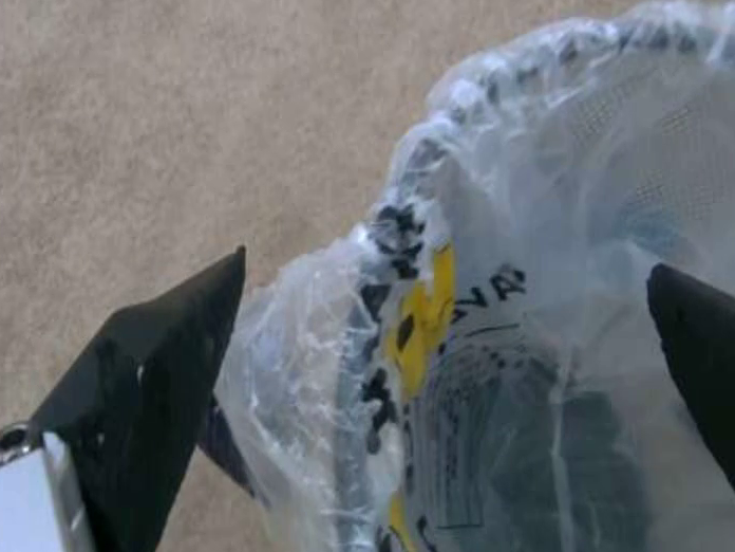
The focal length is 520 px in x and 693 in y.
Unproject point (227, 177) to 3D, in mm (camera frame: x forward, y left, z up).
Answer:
(468, 122, 66)

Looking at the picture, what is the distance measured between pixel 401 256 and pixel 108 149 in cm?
40.0

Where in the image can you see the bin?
(641, 143)

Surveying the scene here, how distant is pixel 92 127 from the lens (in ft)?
1.594

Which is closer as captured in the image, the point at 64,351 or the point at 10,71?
the point at 64,351

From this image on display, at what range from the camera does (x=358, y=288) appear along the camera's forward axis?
15.8 centimetres

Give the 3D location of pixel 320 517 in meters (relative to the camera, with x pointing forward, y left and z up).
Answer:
(0.143, 0.012, -0.050)

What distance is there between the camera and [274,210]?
45.8cm

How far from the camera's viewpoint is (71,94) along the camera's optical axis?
0.498 m

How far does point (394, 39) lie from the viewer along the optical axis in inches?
20.85

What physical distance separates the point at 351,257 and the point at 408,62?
0.393m

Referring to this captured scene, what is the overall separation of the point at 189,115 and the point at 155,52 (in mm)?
68

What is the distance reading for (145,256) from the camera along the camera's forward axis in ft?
1.467

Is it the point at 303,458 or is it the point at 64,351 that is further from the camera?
the point at 64,351

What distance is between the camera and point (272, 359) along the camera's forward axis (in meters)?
0.165

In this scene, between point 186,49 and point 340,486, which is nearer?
point 340,486

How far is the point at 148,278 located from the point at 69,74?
0.610ft

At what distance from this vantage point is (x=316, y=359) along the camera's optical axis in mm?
156
